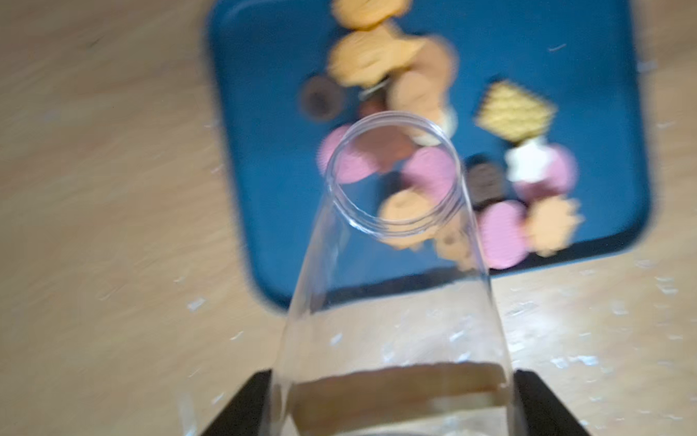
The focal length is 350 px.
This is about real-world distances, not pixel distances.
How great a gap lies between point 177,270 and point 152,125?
0.099 m

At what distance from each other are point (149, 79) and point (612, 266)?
0.371 meters

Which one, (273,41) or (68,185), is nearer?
(273,41)

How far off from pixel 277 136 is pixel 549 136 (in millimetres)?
202

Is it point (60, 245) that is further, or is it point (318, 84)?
point (60, 245)

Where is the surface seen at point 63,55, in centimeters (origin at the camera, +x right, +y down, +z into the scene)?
(-19.4, -10.6, 25.8)

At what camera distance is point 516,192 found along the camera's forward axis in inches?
9.81

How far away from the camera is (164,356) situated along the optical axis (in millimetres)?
283

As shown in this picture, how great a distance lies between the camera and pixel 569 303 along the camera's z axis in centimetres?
26.4

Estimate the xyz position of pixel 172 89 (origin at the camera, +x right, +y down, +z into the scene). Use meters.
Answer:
(-0.123, -0.085, 0.257)

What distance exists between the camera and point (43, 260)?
0.278 m

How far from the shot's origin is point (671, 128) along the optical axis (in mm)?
241

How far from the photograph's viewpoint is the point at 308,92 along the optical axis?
0.247 meters

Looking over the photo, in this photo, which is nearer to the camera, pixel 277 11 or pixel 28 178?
pixel 277 11

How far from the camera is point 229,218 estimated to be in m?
0.267

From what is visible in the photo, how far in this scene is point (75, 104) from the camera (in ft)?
0.858

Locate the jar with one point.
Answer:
(390,280)

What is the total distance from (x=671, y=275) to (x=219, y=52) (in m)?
0.382
